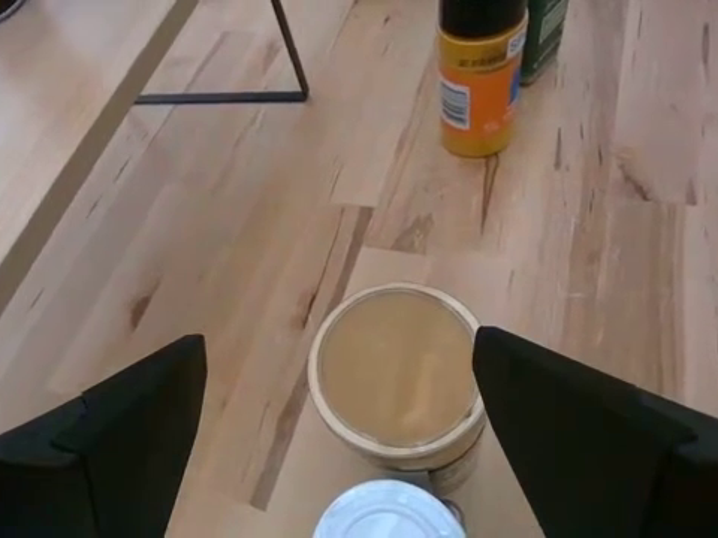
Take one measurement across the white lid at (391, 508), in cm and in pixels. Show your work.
Real size ≈ 3.3 cm
Edges: (328, 508), (448, 508)
Apparent size = 448 - 328 = 120 px
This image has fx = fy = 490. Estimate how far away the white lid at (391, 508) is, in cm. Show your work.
Depth = focal length * real size / apparent size = 490 * 3.3 / 120 = 13.5 cm
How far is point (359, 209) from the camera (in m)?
0.329
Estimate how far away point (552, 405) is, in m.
0.079
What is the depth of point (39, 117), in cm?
21.9
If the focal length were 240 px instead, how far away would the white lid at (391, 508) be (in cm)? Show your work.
Depth = focal length * real size / apparent size = 240 * 3.3 / 120 = 6.6 cm
